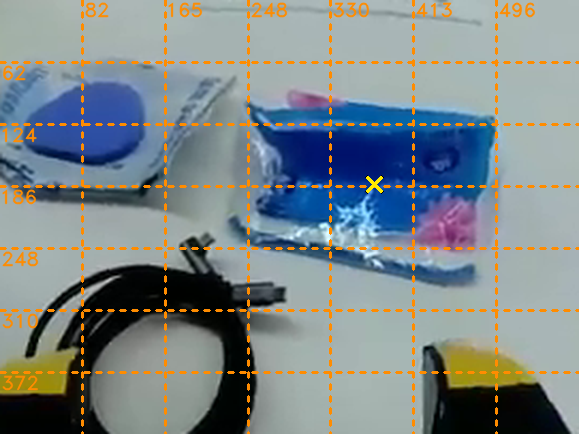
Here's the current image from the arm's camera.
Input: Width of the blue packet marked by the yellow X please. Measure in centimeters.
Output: 8.0
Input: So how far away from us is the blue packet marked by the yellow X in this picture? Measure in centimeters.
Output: 23.1
